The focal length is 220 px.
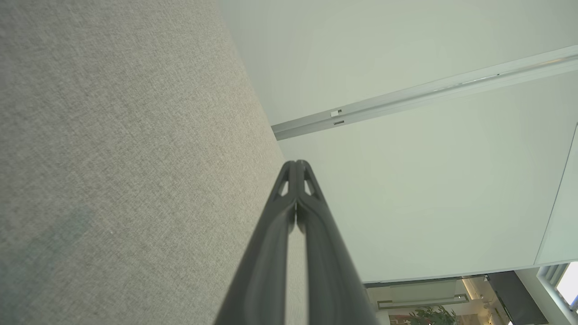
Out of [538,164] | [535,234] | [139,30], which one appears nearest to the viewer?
[139,30]

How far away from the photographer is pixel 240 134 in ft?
0.986

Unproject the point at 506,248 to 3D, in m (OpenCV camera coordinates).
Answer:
(0.919, 0.408, 0.892)

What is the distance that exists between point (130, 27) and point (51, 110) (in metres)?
0.098

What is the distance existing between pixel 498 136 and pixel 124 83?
94.0 cm

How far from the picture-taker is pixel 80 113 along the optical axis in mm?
128

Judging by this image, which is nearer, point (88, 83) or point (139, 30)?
point (88, 83)

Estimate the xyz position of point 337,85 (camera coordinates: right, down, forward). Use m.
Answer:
(0.145, -0.209, 0.676)

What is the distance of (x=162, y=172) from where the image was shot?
17.4 centimetres

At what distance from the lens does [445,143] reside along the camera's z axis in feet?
2.369

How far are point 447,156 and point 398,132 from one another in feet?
0.636

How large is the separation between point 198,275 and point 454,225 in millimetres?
1047

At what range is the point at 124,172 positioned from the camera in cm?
14.6

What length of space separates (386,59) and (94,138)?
67.2cm

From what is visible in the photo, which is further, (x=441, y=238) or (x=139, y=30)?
(x=441, y=238)

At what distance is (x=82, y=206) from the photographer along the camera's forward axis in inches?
4.75

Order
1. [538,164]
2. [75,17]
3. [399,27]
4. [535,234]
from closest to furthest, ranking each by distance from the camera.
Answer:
1. [75,17]
2. [399,27]
3. [538,164]
4. [535,234]

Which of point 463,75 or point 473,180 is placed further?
point 473,180

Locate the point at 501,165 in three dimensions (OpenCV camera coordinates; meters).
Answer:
(0.718, 0.044, 0.725)

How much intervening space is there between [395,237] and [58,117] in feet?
3.677

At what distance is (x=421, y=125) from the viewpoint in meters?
0.707

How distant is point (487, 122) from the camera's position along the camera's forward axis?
0.662 meters

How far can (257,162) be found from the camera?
33.3cm
